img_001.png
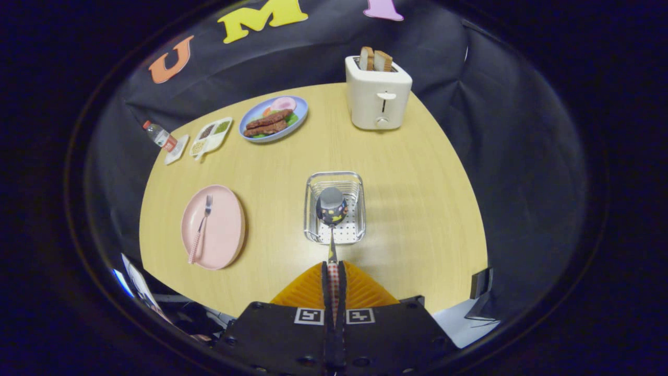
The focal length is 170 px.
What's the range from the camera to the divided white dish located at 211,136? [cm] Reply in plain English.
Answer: That's 40.2 centimetres.
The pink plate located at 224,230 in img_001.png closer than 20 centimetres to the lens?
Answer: no
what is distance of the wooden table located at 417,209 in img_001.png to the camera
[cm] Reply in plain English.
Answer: Around 30.1 centimetres.
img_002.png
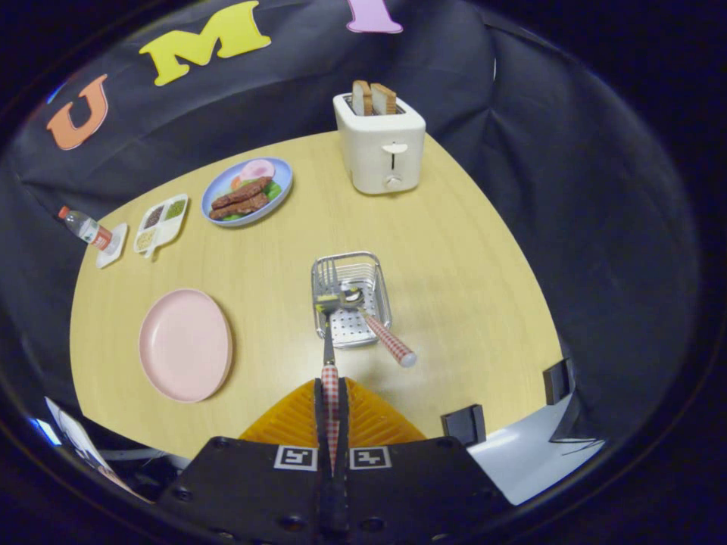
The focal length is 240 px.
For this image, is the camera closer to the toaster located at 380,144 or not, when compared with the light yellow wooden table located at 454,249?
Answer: yes
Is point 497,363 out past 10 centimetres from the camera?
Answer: yes
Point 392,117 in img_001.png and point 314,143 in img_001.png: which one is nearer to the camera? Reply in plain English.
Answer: Point 392,117 in img_001.png is in front.
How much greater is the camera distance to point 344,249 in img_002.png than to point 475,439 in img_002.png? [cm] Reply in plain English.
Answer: Around 16.9 centimetres, I think.
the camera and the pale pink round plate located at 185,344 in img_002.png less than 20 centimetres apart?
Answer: no
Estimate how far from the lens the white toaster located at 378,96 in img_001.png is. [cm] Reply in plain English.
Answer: The white toaster located at 378,96 in img_001.png sits about 27.4 centimetres away.
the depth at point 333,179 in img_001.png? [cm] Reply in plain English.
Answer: That's 34.2 centimetres.
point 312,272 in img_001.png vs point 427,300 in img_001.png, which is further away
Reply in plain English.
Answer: Point 427,300 in img_001.png is further away.
